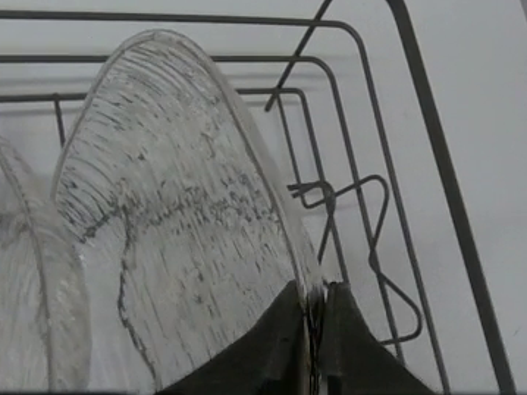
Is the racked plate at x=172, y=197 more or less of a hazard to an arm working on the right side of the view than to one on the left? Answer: less
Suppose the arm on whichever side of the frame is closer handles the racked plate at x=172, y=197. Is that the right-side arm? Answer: no
